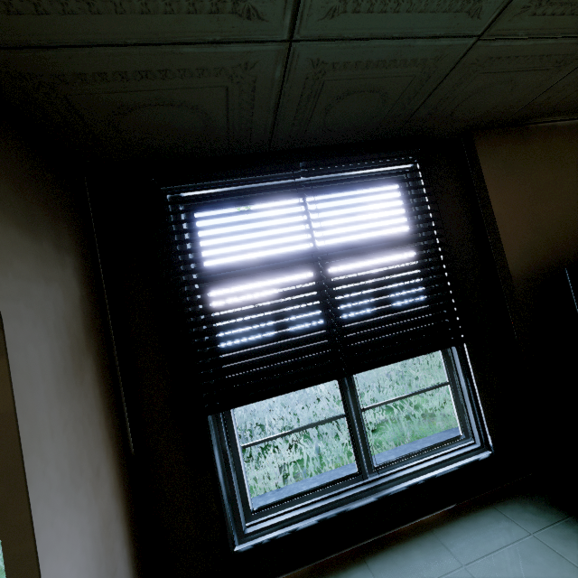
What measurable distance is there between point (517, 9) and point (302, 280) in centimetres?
173

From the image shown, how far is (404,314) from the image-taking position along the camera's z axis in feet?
7.16

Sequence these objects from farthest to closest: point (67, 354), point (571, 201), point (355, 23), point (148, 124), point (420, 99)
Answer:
point (571, 201), point (420, 99), point (148, 124), point (67, 354), point (355, 23)

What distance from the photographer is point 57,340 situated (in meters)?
1.34

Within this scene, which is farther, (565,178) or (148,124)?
(565,178)

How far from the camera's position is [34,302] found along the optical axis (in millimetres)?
1234

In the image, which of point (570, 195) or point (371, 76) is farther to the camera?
point (570, 195)

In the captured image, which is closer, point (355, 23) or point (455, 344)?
point (355, 23)

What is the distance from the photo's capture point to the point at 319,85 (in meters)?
1.55

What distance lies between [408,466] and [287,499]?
2.97 feet

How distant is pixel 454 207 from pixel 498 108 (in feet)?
2.44

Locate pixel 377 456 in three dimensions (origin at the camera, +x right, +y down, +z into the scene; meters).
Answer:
(1.11, 2.08, 3.59)

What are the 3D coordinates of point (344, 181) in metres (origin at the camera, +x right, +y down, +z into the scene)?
(0.42, -0.81, 2.17)

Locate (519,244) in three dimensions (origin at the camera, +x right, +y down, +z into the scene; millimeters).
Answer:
(1888, -366, 2365)

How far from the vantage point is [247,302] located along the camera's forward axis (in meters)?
1.96

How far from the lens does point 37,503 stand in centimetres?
103

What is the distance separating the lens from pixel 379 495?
2.00 meters

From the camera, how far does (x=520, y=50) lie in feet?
5.32

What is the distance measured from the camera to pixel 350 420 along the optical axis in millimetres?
2082

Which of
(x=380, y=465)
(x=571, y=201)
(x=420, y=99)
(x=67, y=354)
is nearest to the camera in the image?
(x=67, y=354)

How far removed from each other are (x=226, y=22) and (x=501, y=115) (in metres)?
2.28

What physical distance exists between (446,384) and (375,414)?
3024 millimetres

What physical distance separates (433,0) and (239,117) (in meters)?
1.02
